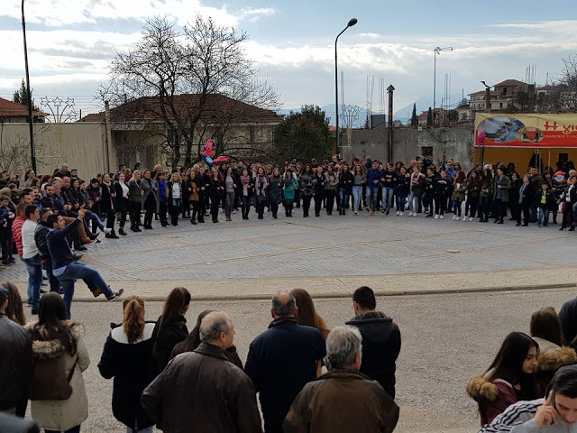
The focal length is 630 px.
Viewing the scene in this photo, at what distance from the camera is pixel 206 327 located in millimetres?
4246

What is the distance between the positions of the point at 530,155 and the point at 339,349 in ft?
81.4

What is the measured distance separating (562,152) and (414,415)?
2167cm

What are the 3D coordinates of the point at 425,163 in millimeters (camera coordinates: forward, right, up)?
(22484, 4898, 1891)

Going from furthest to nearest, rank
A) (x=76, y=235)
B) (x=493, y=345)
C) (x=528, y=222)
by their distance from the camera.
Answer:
(x=528, y=222) → (x=76, y=235) → (x=493, y=345)

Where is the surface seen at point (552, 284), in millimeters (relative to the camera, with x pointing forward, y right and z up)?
(12180, 5123, -1322)

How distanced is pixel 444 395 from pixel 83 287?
812 centimetres

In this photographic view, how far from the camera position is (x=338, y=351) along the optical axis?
3963 mm

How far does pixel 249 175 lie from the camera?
22.4 m

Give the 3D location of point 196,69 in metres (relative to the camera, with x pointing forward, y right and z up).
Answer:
(31.86, -4.65, 7.44)

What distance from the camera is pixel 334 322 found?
991 cm

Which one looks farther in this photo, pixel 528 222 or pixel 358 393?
pixel 528 222

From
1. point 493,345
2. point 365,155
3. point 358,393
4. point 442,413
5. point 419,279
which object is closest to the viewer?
point 358,393

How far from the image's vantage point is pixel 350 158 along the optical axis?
4209 cm

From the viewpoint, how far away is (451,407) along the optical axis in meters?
6.68

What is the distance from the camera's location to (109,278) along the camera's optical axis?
13211mm

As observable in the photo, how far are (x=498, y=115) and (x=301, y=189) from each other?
29.2ft

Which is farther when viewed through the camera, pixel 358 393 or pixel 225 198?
pixel 225 198

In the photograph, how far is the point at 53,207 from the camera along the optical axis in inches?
609

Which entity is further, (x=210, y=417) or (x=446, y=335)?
(x=446, y=335)

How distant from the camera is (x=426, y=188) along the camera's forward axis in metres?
21.5

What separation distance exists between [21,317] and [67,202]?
11.5 metres

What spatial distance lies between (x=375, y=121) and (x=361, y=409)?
4693cm
